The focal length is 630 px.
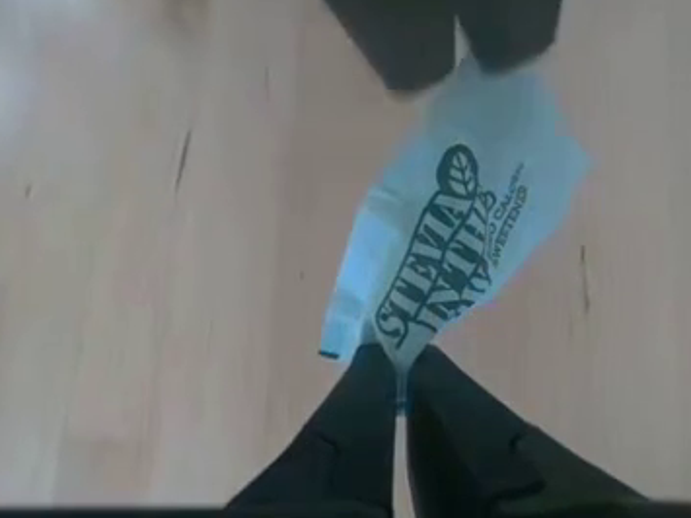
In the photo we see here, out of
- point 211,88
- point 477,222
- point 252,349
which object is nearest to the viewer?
point 477,222

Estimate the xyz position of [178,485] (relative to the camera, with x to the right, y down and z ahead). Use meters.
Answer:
(-0.066, 0.089, 0.243)

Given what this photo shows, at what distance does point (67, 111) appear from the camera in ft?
1.035

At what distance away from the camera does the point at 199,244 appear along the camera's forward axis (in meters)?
0.270

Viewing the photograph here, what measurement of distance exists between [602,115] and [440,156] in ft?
0.511

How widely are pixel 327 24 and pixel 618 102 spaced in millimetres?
124

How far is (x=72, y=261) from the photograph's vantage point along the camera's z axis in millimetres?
289

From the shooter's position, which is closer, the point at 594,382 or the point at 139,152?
the point at 594,382

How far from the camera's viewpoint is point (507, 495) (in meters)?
0.060

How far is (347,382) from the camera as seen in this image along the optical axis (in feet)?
0.292

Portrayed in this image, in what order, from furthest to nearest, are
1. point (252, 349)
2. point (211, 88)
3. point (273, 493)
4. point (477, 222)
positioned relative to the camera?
point (211, 88)
point (252, 349)
point (477, 222)
point (273, 493)

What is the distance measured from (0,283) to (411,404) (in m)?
0.276

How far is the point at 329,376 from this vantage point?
238 mm

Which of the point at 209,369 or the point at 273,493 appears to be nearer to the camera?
the point at 273,493

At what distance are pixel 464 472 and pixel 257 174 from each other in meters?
0.220

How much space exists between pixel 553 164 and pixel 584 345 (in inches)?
4.78

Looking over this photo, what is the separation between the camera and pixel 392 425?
78 millimetres

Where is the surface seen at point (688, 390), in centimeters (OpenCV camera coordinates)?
(10.7, 4.1, 20.2)

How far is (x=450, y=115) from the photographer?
0.103 meters

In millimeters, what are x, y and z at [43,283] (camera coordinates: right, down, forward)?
(-142, 11, 291)

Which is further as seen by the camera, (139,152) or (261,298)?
(139,152)

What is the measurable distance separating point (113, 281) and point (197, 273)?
4.3 centimetres

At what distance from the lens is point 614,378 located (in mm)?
209
